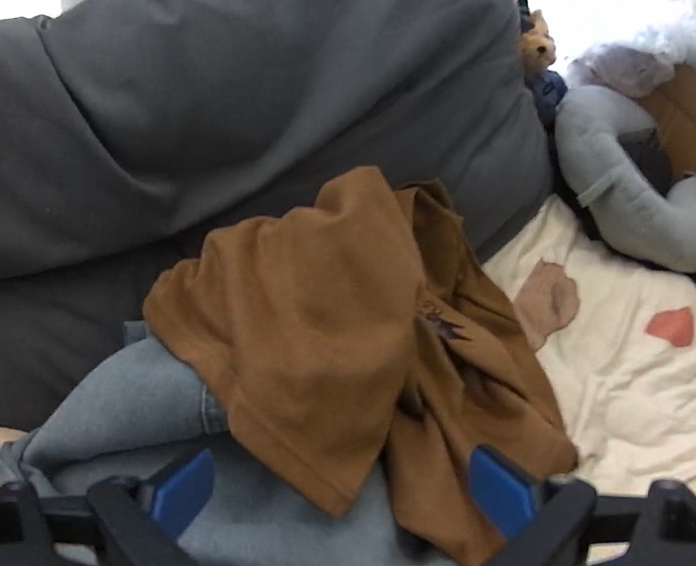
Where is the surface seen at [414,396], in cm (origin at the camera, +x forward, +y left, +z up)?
(32.1, -4.5, -7.7)

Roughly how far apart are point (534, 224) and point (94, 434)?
1.744ft

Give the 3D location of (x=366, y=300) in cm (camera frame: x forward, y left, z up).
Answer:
(27.7, -1.1, -1.0)

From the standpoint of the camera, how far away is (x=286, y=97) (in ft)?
1.254

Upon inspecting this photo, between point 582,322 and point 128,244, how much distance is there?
18.67 inches

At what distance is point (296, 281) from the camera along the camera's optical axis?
0.286 m

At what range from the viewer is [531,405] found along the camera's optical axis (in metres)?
0.323

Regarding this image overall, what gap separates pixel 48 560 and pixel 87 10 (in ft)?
1.281

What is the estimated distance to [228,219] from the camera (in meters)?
0.395

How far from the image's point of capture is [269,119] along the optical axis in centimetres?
38.0

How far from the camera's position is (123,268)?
355 millimetres

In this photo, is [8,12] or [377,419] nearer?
[377,419]

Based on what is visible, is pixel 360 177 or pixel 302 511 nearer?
pixel 302 511

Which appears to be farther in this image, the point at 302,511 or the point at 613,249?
the point at 613,249

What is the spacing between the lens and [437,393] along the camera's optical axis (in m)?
0.339

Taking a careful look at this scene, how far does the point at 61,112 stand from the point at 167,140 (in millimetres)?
85

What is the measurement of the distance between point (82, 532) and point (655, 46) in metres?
0.785

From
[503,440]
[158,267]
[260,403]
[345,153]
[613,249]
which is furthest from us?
[613,249]

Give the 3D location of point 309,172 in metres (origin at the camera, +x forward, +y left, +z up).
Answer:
(0.417, 0.033, 0.097)

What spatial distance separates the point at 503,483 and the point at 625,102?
69.8cm

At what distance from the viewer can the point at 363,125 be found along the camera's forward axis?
0.427 metres

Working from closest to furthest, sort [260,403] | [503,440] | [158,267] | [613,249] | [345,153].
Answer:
1. [260,403]
2. [503,440]
3. [158,267]
4. [345,153]
5. [613,249]

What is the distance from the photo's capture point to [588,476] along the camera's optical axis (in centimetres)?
39.9
